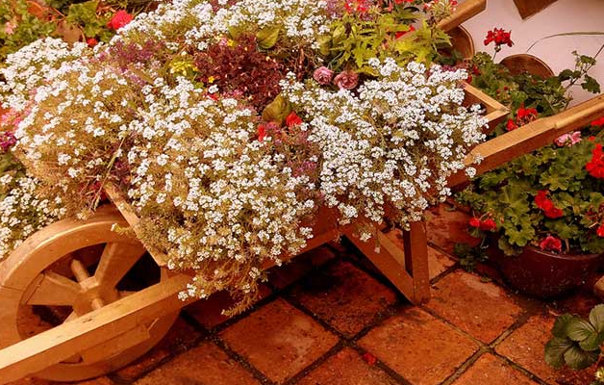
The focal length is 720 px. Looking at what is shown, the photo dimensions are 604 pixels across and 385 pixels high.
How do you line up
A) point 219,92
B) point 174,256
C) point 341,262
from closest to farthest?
point 174,256 < point 219,92 < point 341,262

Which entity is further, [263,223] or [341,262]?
[341,262]

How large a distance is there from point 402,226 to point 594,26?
4.92 ft

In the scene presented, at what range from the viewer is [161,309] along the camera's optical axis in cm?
215

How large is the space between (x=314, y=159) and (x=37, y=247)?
0.83 metres

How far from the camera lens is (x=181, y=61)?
90.0 inches

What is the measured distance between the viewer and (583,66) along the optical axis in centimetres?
313

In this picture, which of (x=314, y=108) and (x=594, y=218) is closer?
(x=314, y=108)

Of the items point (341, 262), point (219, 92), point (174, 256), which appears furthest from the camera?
point (341, 262)

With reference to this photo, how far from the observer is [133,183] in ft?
6.40

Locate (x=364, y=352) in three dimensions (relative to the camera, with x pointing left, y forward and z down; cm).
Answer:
(-23, 262, 58)

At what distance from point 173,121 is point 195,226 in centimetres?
33

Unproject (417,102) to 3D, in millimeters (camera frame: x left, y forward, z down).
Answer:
(-327, 2025, -254)

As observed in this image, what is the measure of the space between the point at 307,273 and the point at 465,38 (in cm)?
145

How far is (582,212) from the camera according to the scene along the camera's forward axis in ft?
8.67

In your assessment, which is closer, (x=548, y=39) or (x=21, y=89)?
(x=21, y=89)

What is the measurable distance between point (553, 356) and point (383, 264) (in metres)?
0.66

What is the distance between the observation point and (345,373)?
254 cm

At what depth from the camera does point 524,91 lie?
10.1ft

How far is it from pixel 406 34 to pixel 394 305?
1037mm

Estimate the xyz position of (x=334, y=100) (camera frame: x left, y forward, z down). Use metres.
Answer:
(-0.09, 2.08, -0.27)

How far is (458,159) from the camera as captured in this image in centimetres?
211

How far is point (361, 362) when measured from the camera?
8.45ft
